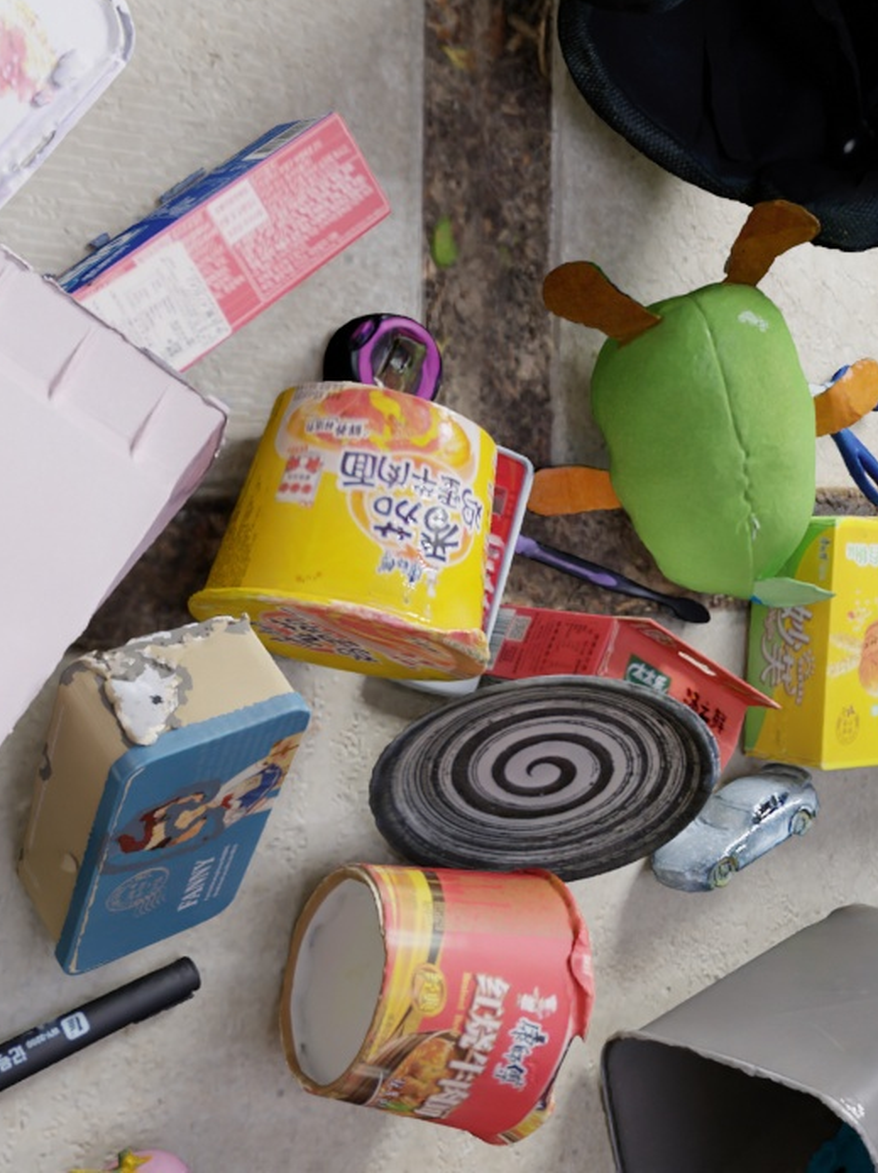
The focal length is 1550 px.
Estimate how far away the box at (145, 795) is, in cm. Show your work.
Edge pixels: (200, 622), (122, 958)
True size ≈ 14.5 cm
Size in the image = √((200 − 122)² + (958 − 622)²) = 345 px
Distance = focal length × true size ÷ size in the image = 1550 × 14.5 ÷ 345 = 65.1 cm
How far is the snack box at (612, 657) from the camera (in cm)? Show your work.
Edge pixels: (502, 606), (773, 707)
True size ≈ 15.5 cm
Size in the image = √((773 − 502)² + (707 − 606)²) = 289 px
Distance = focal length × true size ÷ size in the image = 1550 × 15.5 ÷ 289 = 83.1 cm
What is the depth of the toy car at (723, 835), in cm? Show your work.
Edge pixels: (655, 878), (811, 776)
True size ≈ 11.4 cm
Size in the image = √((811 − 655)² + (878 − 776)²) = 186 px
Distance = focal length × true size ÷ size in the image = 1550 × 11.4 ÷ 186 = 95.0 cm
